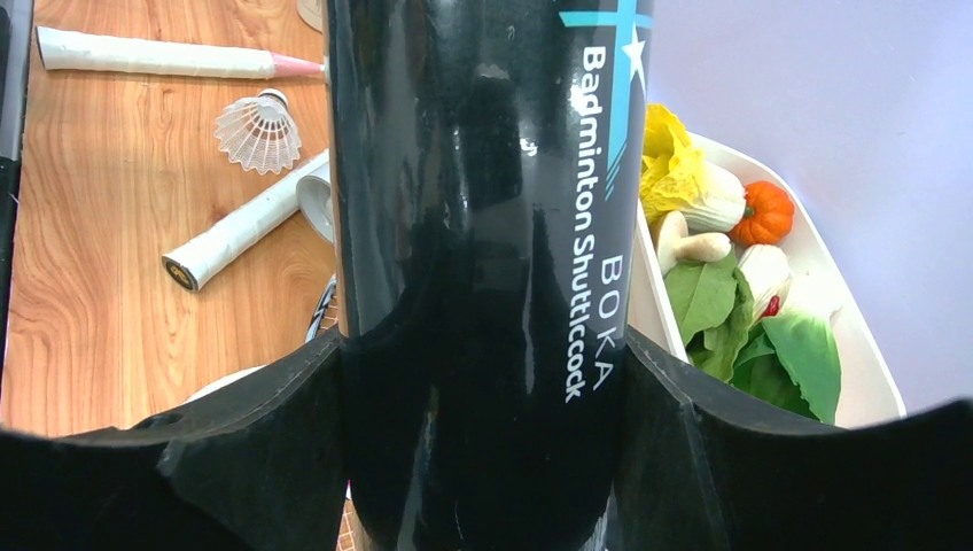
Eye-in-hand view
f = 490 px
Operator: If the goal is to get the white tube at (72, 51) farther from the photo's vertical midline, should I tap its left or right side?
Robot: Right
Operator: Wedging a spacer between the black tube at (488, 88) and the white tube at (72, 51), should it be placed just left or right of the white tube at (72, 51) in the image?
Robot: Right
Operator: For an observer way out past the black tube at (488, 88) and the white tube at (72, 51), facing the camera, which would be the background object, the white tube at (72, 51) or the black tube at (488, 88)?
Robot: The black tube
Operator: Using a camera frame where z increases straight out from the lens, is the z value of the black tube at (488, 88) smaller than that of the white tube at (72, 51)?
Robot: Yes
